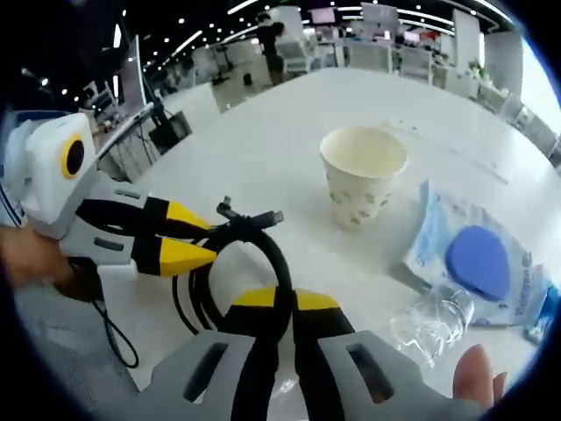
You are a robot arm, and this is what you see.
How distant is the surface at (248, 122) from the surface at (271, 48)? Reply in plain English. Roughly 116.8 inches.
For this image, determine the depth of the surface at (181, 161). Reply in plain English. Maybe 14.1 inches.
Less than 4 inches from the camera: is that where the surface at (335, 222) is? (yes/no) No.
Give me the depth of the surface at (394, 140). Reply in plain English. About 5.2 inches.
